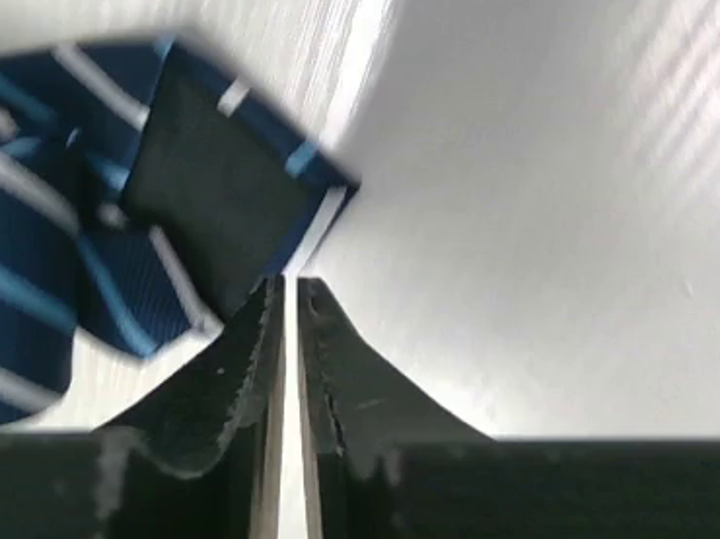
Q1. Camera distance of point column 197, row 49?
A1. about 15.2 cm

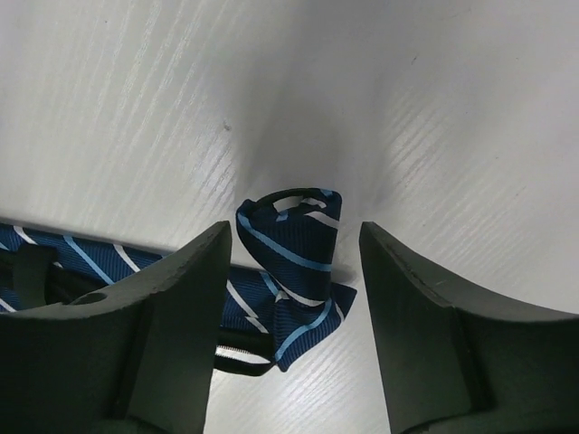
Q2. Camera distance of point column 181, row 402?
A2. about 9.1 cm

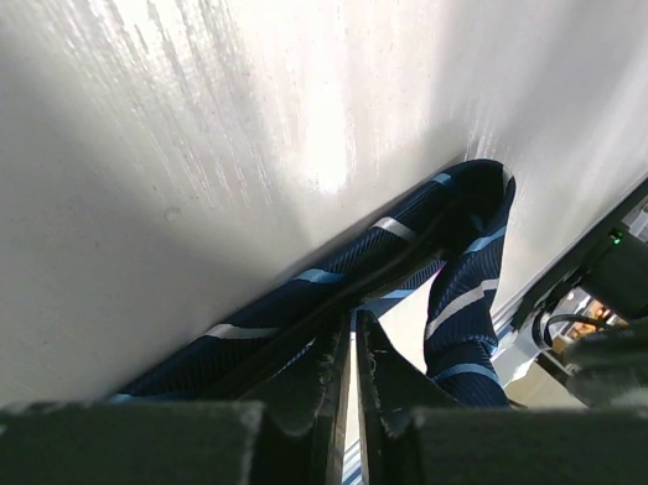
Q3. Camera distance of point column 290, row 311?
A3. about 11.7 cm

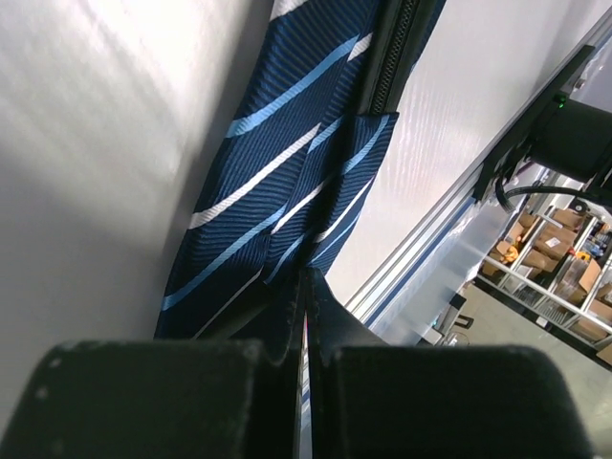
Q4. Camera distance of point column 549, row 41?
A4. about 26.2 cm

